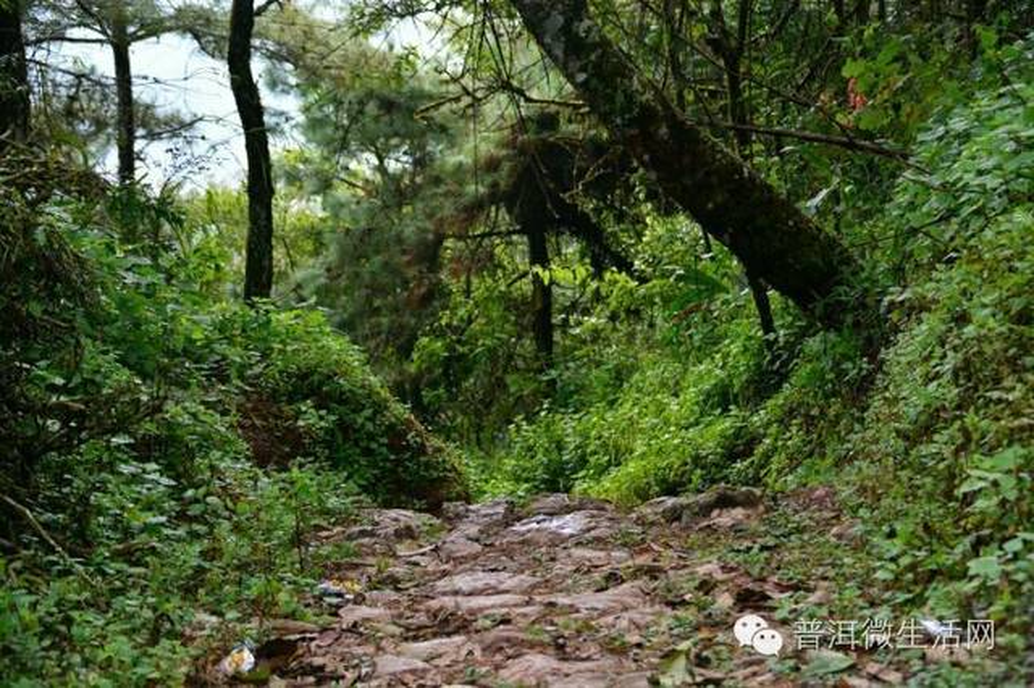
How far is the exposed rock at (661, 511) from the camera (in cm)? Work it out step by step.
Endpoints: (635, 509), (687, 509)
Actual size ≈ 30.9 cm
Size in pixels = 687 - 635 = 52 px
Focal length ≈ 960 px
Distance = focal length * actual size / size in pixels = 960 * 30.9 / 52 = 570.5 cm
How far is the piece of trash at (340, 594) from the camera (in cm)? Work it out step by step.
Endpoints: (314, 591), (360, 592)
Actual size ≈ 19.9 cm
Size in pixels = sqrt((360 - 314)^2 + (592 - 591)^2) = 46 px
Distance = focal length * actual size / size in pixels = 960 * 19.9 / 46 = 415.3 cm
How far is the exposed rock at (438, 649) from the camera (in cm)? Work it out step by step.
Endpoints: (402, 656), (478, 645)
Actual size ≈ 25.7 cm
Size in pixels = sqrt((478 - 402)^2 + (656 - 645)^2) = 77 px
Distance = focal length * actual size / size in pixels = 960 * 25.7 / 77 = 320.4 cm
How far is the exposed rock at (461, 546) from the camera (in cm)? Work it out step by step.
Endpoints: (438, 547), (483, 547)
Actual size ≈ 25.0 cm
Size in pixels = 483 - 438 = 45 px
Distance = focal length * actual size / size in pixels = 960 * 25.0 / 45 = 533.3 cm
